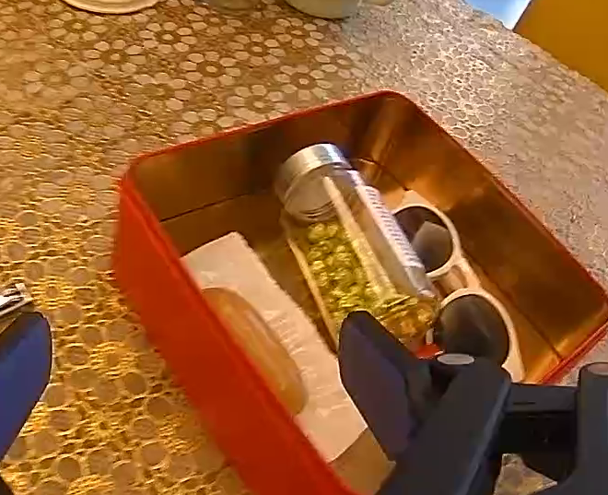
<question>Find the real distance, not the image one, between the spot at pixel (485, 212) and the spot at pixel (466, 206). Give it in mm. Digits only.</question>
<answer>13</answer>
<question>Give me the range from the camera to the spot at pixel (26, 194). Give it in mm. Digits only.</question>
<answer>350</answer>
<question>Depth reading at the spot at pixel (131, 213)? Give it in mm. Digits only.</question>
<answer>286</answer>
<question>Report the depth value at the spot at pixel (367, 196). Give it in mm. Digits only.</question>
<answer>327</answer>
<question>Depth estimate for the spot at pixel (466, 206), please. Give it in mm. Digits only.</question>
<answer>382</answer>
